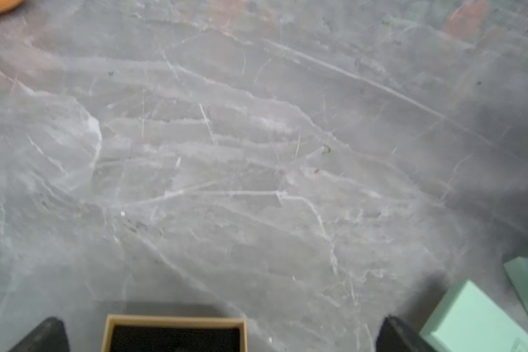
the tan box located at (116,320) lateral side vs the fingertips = Left.
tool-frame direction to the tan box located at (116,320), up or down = Down.
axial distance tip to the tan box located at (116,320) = 0.055 metres.
